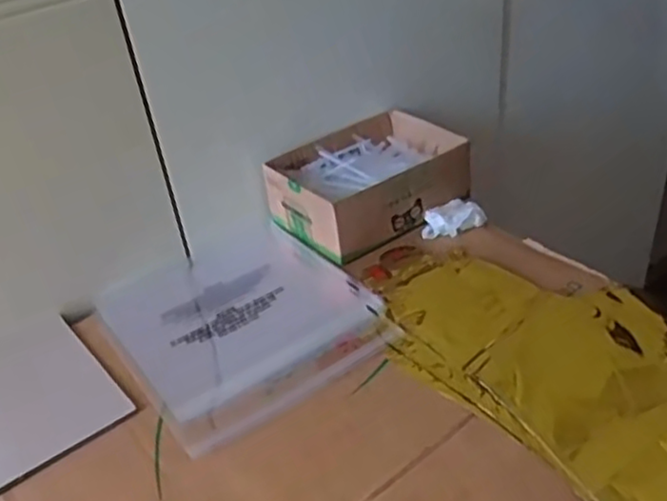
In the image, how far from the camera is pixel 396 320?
0.608 meters

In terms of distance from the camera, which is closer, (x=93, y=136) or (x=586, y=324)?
(x=586, y=324)

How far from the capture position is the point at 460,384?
21.23 inches

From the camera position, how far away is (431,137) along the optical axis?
77.7 centimetres

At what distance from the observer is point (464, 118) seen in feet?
3.047

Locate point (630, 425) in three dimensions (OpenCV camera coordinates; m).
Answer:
(0.213, 0.125, 0.492)

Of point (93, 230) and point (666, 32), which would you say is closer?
point (93, 230)

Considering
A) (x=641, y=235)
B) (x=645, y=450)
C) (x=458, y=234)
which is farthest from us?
(x=641, y=235)

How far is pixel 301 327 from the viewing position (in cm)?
61.5

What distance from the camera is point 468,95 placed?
91.4cm

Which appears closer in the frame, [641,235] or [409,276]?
[409,276]

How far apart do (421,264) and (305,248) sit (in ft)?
0.427

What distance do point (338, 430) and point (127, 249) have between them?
33.7cm

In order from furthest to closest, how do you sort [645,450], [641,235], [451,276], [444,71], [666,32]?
[641,235]
[666,32]
[444,71]
[451,276]
[645,450]

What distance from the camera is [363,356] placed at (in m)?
0.577

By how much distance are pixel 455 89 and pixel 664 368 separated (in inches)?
19.56

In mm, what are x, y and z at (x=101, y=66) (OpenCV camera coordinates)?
(-242, -192, 732)

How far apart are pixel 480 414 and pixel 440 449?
0.151ft

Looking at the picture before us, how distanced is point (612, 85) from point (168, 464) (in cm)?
119.2

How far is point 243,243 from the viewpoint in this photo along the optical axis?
74.6cm

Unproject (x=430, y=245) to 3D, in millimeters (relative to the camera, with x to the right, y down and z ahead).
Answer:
(98, -5, 695)

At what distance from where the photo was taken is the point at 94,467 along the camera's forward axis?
515mm

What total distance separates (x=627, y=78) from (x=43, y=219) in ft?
3.625
